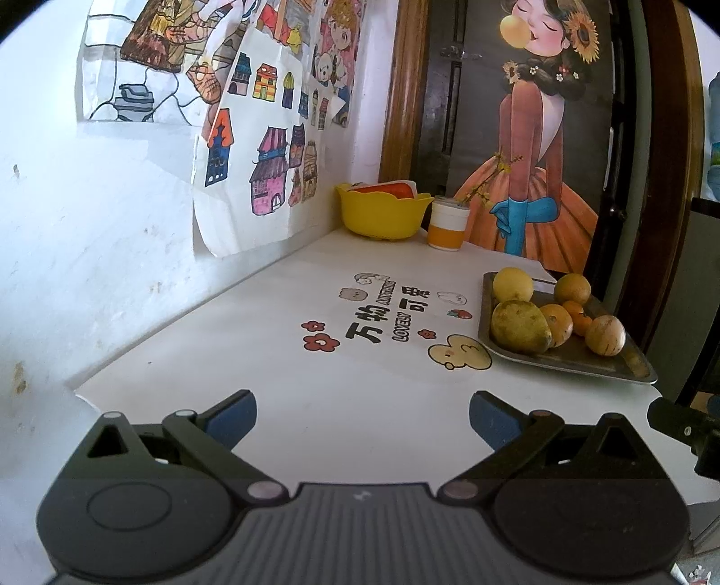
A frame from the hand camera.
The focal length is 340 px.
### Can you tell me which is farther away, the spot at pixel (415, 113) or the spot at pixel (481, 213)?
spot at pixel (481, 213)

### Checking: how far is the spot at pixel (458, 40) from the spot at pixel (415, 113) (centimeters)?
41.7

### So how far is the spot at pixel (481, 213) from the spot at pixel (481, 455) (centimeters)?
97.0

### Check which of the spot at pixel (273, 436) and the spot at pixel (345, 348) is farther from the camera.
spot at pixel (345, 348)

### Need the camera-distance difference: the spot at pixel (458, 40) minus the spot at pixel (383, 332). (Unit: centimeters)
45.5

